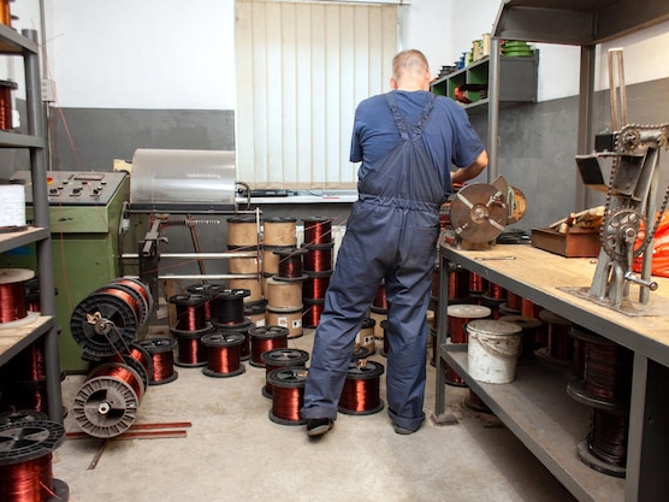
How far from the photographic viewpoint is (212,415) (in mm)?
3301

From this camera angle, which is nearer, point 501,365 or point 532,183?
point 501,365

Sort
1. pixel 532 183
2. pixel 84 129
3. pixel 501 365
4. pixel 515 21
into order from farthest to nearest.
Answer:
pixel 84 129 > pixel 532 183 > pixel 515 21 > pixel 501 365

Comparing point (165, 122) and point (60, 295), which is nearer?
point (60, 295)

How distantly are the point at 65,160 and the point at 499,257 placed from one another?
183 inches

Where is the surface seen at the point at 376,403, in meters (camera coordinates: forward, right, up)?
(3.32, 0.23, -0.84)

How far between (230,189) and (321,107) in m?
1.85

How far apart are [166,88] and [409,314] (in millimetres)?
4040

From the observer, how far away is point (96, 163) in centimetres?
588

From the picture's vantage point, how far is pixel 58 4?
566 centimetres

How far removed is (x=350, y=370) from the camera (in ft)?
10.8

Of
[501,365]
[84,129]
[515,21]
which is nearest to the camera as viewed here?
[501,365]

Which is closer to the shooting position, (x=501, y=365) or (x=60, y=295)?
(x=501, y=365)

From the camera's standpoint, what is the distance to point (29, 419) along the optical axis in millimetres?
2427

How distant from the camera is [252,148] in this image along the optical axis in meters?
6.04

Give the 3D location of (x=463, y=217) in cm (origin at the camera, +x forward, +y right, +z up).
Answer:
(288, 62, 16)

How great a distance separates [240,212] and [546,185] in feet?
7.38

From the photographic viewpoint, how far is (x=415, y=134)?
9.35 feet

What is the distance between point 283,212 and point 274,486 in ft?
12.5

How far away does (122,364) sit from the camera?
9.66 ft

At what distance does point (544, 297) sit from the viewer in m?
1.99

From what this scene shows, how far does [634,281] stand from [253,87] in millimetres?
4872

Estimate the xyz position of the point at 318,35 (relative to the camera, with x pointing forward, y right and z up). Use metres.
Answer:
(5.97, -0.16, 2.12)
